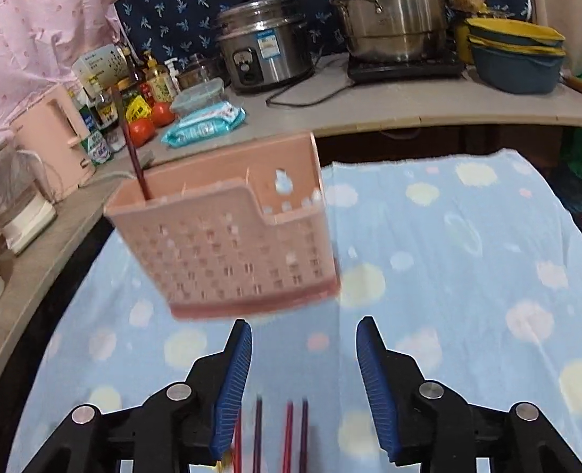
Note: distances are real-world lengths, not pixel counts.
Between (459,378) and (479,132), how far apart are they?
59.8 centimetres

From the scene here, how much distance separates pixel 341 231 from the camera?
0.38 m

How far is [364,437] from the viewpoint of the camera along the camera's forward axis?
20.6 centimetres

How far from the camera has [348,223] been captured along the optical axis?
1.278ft

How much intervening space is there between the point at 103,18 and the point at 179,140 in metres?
0.79

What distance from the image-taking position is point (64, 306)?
44.2cm

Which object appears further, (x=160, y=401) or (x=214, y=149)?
(x=214, y=149)

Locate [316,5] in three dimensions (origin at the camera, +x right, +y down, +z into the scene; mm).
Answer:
(77, -766, 894)

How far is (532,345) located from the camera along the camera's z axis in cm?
21.3

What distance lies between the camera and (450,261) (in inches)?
12.12

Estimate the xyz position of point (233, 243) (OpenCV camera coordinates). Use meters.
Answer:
(-0.048, 0.005, 0.270)

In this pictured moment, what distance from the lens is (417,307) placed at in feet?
0.92

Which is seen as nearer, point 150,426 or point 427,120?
point 150,426

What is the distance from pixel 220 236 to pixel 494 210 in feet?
1.03

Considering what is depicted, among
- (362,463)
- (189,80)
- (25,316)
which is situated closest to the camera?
(362,463)

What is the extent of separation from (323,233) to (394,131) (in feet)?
1.43

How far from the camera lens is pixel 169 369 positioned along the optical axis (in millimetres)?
290

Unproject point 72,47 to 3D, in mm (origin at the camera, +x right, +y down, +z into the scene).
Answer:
(-772, -665, 823)

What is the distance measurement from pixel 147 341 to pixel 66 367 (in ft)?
0.44

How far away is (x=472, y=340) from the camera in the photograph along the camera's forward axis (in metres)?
0.24

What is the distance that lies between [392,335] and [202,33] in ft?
3.95

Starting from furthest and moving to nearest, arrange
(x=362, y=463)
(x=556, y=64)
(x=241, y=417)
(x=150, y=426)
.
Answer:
1. (x=556, y=64)
2. (x=241, y=417)
3. (x=362, y=463)
4. (x=150, y=426)

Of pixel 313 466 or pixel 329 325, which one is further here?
pixel 329 325
